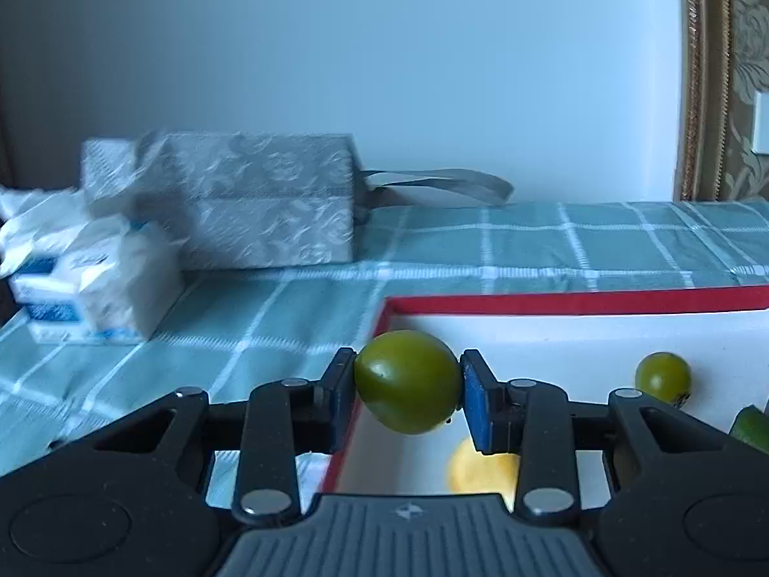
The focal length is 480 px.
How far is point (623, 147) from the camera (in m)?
0.678
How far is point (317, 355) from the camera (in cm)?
32.4
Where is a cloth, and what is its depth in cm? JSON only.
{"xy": [239, 331], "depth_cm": 35.5}
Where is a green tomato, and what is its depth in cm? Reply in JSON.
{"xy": [408, 378], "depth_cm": 13.0}
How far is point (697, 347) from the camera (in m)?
0.288
